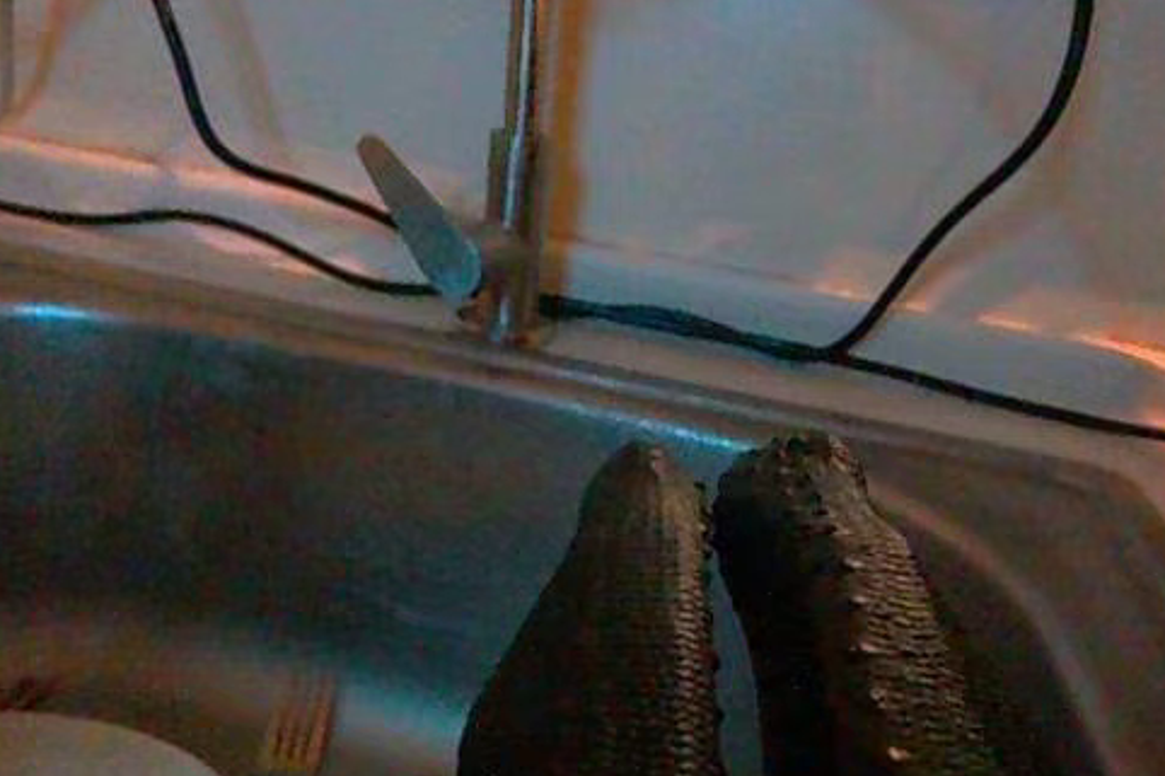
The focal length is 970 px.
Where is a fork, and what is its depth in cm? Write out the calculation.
Pixel: (293, 750)
Edge pixels: (262, 745), (319, 765)
Size in the image = sqrt((319 - 262)^2 + (765 - 745)^2) = 60 px
Physical size: about 2.6 cm
Distance from the camera = focal length * physical size / size in the image = 970 * 2.6 / 60 = 42.0 cm
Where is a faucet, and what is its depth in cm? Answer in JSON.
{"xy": [479, 262], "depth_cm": 38.1}
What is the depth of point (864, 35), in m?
0.403
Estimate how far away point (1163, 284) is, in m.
0.418
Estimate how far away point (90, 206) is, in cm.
49.2
